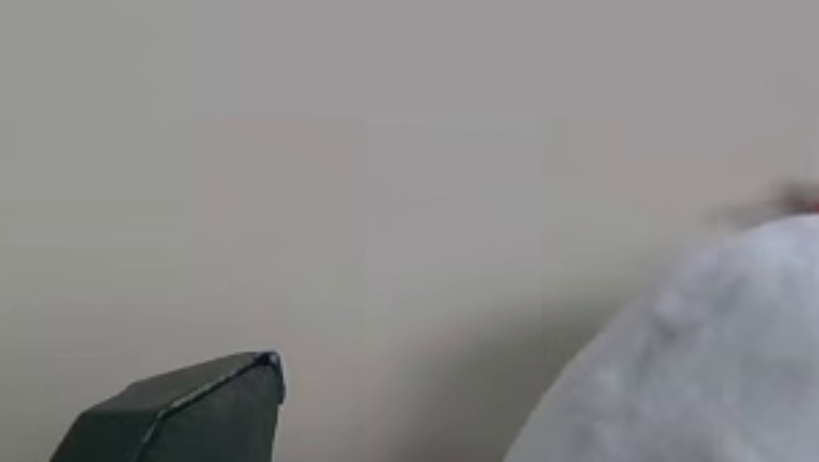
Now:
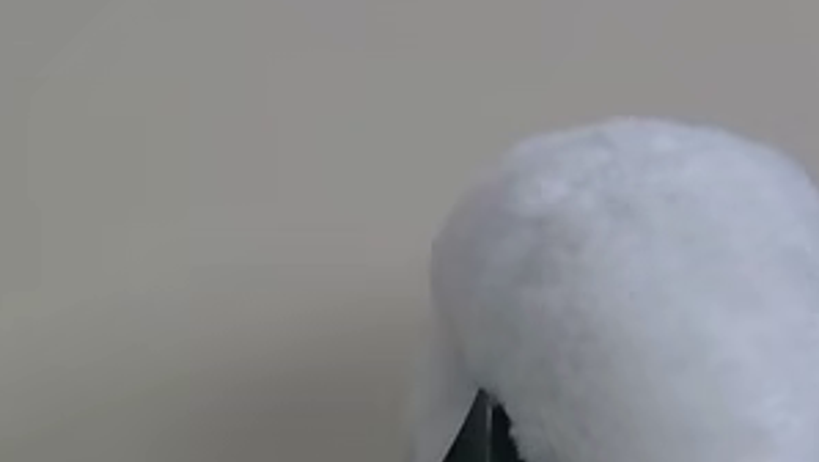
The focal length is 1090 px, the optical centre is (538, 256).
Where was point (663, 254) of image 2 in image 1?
moved
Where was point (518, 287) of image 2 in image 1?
moved
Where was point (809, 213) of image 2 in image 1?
moved
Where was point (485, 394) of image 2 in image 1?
on the gripper
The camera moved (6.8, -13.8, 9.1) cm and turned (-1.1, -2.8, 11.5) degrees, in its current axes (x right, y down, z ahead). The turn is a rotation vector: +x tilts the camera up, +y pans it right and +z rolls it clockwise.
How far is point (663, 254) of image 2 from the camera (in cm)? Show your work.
Match in image 1: it moved, so can't triangulate
Depth by eye ≈ 7.3 cm
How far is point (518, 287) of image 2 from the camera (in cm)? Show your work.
Match in image 1: it moved, so can't triangulate
Depth by eye ≈ 7.7 cm
